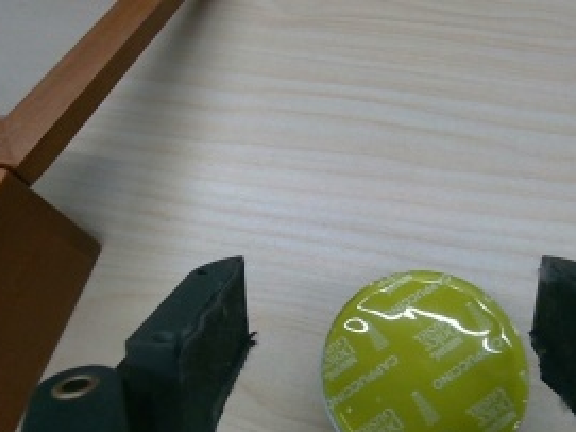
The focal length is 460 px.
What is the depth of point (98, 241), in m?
0.179
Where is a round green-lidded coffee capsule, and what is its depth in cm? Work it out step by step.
Location: (424, 354)
Opposite edges: (322, 375), (528, 375)
Size in pixels = 528 - 322 = 206 px
Real size ~ 4.9 cm
Depth = focal length * real size / size in pixels = 460 * 4.9 / 206 = 10.9 cm
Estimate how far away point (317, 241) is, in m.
0.175
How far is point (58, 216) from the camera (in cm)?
15.2
